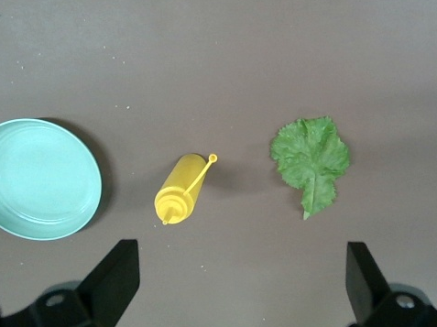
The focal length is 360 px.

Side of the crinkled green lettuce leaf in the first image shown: right.
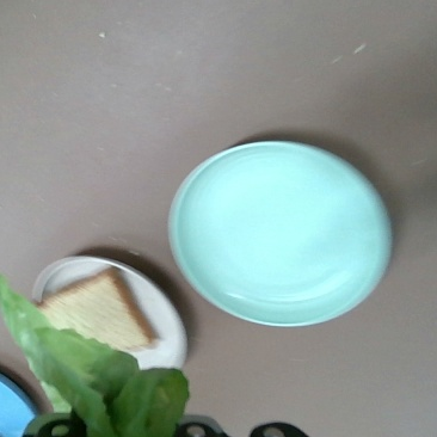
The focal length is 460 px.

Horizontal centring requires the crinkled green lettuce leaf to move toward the right.
